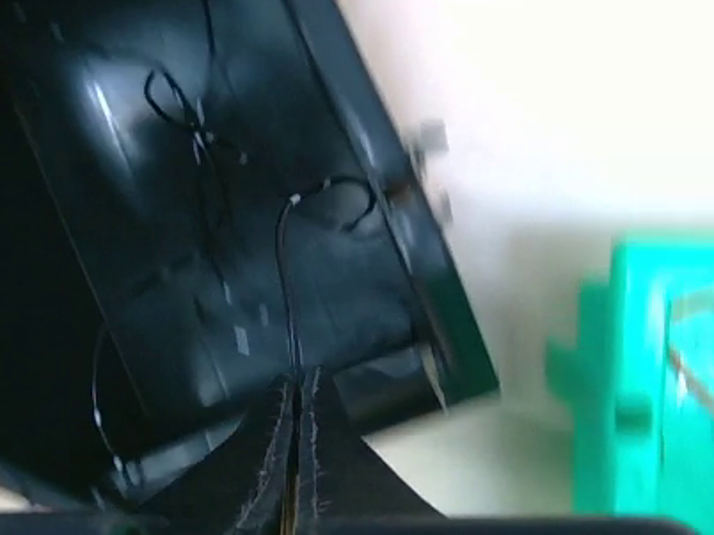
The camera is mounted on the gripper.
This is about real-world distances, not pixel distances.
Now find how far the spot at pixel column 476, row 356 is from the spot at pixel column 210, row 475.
9.3 cm

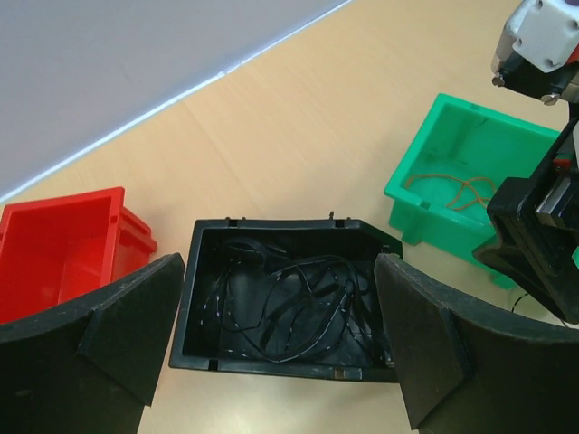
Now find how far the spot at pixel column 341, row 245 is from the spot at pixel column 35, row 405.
26.3 cm

